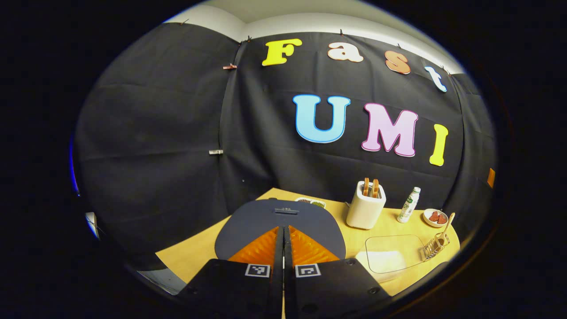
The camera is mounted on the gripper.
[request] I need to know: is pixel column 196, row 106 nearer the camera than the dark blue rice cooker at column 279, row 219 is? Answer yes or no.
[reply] No.
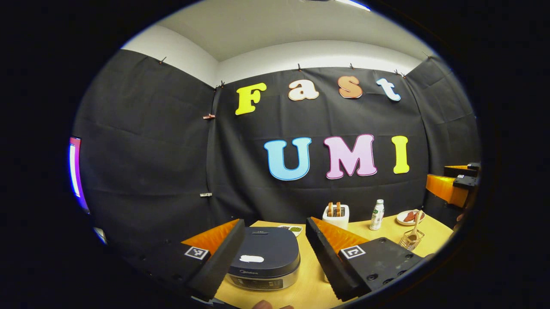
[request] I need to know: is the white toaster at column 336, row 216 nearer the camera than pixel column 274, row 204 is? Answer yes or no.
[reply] Yes.
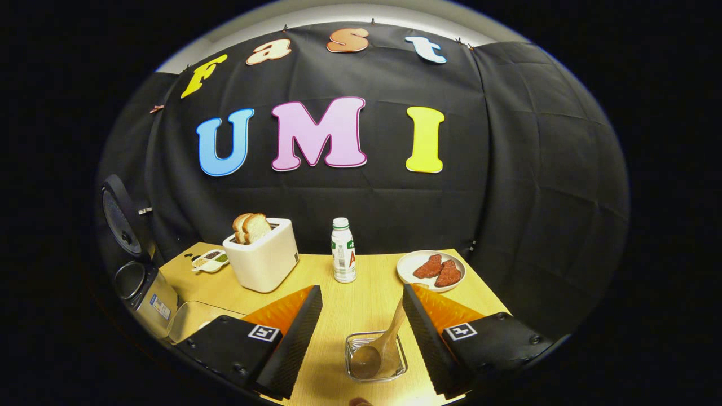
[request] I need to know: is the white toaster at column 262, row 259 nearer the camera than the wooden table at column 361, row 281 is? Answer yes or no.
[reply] Yes.
